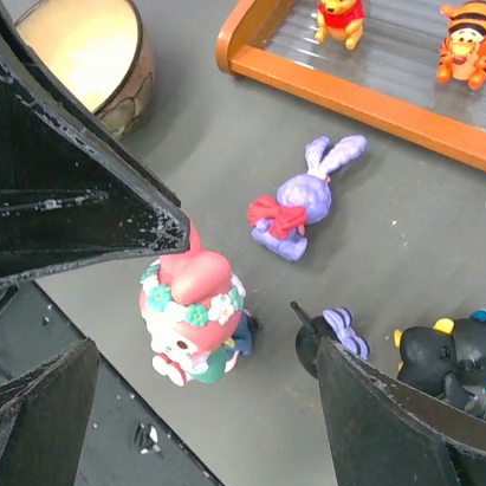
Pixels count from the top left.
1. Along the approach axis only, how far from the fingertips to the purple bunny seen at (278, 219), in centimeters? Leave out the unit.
13.0
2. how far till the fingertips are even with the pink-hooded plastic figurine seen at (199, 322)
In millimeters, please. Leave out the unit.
22
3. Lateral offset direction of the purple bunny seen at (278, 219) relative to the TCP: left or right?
right
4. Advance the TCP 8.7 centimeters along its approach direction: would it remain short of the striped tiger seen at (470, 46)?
Yes.
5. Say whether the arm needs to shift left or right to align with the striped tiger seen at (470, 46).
right
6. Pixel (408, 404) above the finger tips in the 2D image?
No.
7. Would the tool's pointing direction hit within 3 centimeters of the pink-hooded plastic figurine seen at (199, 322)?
Yes.
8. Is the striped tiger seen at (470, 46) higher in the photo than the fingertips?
Yes.
